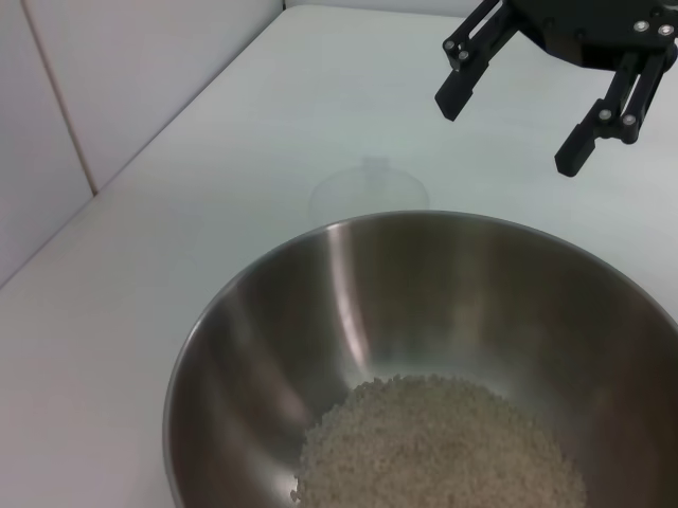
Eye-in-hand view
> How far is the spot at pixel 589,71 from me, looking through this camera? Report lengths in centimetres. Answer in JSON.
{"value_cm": 61.2}
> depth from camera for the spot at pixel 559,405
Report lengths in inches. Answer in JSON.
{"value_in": 13.1}
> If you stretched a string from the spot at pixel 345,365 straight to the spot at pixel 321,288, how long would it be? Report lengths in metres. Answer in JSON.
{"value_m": 0.048}
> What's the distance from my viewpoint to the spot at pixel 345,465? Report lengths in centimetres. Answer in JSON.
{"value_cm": 33.1}
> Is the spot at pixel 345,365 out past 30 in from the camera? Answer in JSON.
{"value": false}
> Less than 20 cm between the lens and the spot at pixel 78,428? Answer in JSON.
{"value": false}
